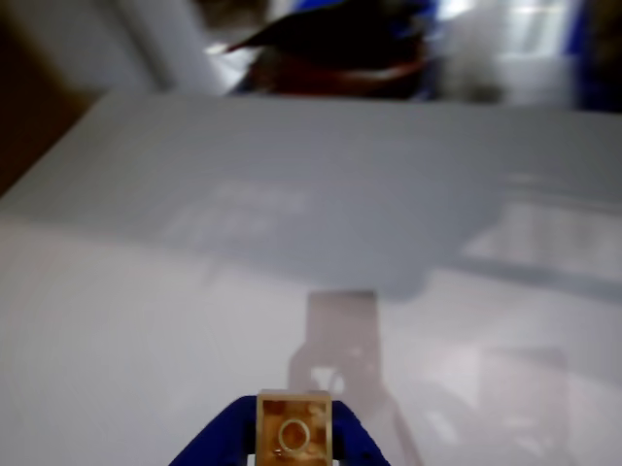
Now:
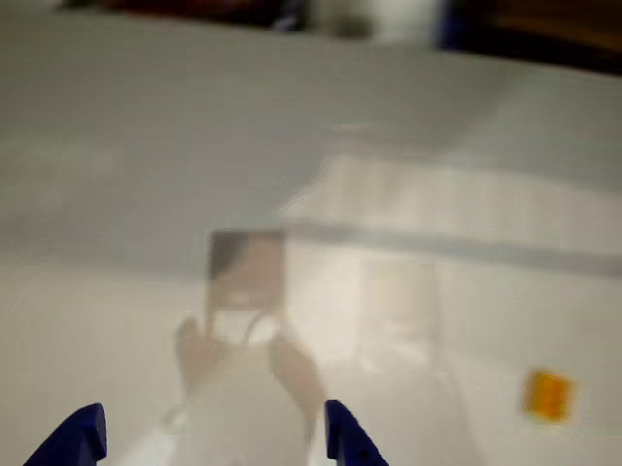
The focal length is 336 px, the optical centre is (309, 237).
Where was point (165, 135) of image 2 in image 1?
[332, 167]
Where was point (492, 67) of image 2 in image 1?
out of view
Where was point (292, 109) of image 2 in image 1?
[448, 146]
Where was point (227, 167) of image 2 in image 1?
[387, 195]
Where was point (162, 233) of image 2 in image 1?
[330, 248]
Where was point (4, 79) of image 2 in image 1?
[202, 120]
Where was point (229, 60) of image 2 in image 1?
[387, 106]
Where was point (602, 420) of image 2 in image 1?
out of view
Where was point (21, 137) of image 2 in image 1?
[217, 166]
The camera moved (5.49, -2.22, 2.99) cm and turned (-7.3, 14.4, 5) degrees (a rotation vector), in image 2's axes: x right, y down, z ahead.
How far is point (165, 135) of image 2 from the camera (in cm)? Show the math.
Match in image 1: (332, 167)
Lens distortion: small
With the camera's turn undone = (332, 167) rotated by (7.3, -14.4, -5) degrees = (238, 121)
Shift in x = 238 − 165 = 73 px
Pixels from centre = 238 − 309 = -71 px
Depth = (focal length × move right − pixels from centre × move ahead) ÷ shift = (336 × 5.49 − (-71) × 2.99) ÷ 73 = (1844.64 − (-212.29)) ÷ 73 = 2056.93 ÷ 73 = 28.2 cm
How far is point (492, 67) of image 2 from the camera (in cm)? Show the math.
Match in image 1: out of view, so can't triangulate
Depth by eye ≈ 31.4 cm
